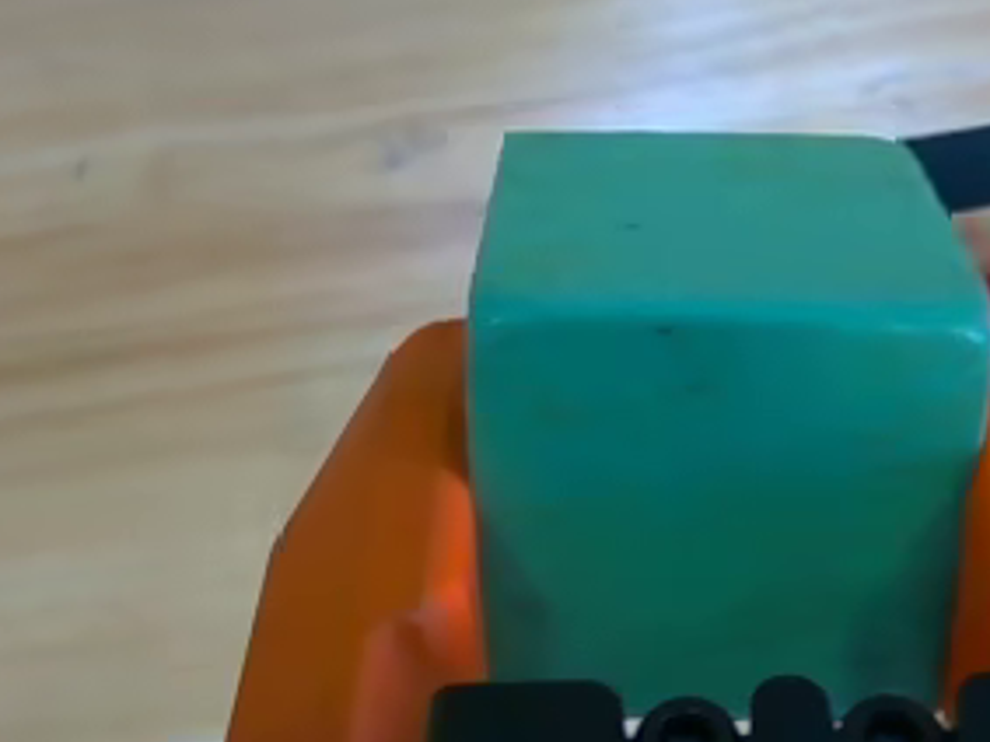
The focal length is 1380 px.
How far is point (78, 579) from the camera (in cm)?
33.5
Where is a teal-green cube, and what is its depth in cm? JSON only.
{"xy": [729, 327], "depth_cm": 10.5}
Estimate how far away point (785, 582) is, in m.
0.116
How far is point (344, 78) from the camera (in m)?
0.301
